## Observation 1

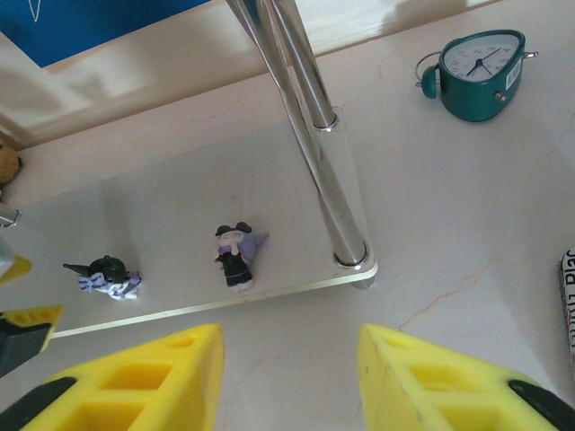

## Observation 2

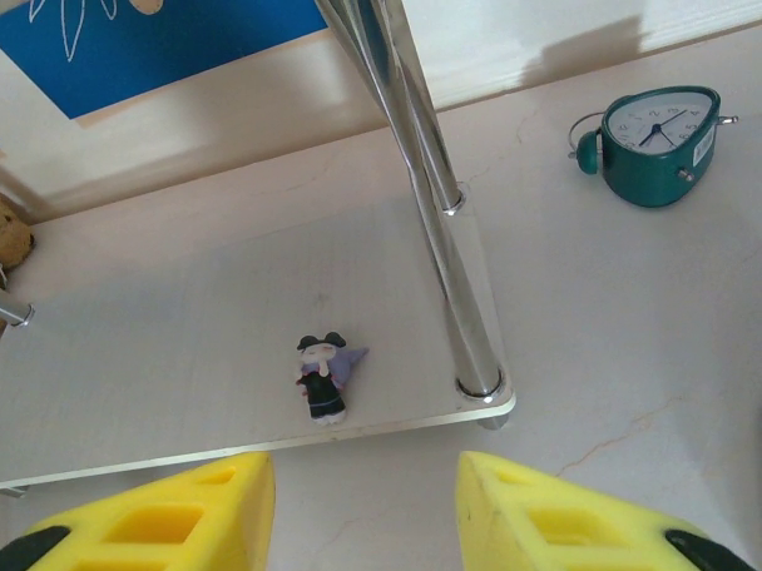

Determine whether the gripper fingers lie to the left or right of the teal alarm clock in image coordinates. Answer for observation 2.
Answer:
Left.
